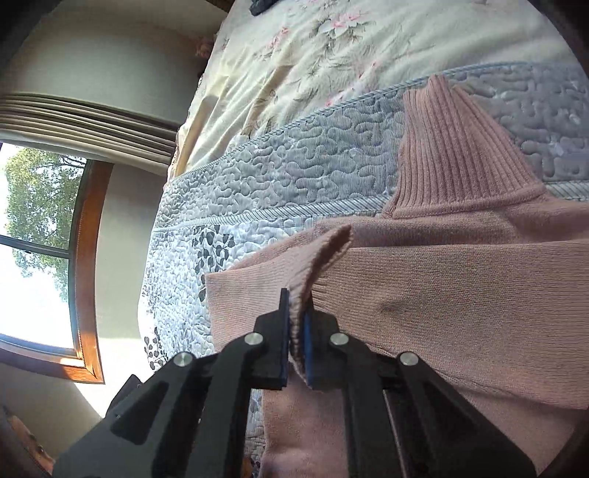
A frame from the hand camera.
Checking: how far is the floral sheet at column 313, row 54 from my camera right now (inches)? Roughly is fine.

13

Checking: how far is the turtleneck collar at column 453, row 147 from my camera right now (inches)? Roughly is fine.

6

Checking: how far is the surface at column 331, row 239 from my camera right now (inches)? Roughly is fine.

5

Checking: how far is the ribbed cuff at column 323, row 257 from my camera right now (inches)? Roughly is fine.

5

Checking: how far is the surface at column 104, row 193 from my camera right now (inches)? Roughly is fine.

38

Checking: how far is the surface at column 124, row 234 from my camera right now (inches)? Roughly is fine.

43

